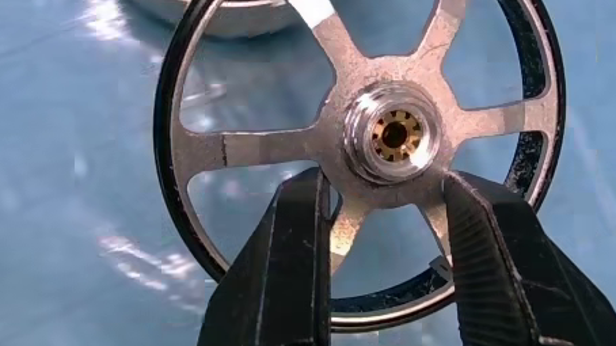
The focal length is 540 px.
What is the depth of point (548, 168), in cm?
11.0
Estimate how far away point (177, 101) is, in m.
0.093
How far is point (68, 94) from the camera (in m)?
0.159
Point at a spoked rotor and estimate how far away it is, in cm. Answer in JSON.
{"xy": [387, 133], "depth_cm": 9.6}
